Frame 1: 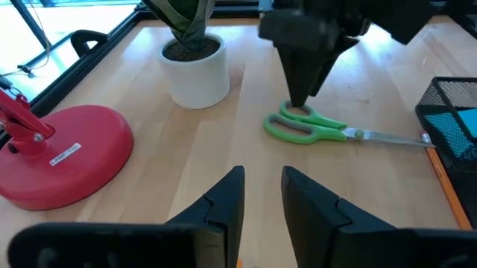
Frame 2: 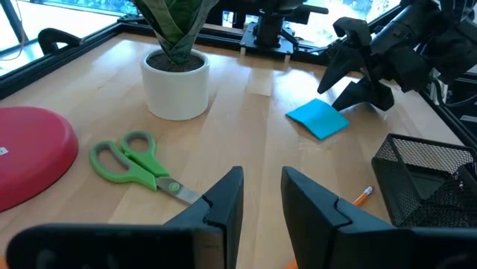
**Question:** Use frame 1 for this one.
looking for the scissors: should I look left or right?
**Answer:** right

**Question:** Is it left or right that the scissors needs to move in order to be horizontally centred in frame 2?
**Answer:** right

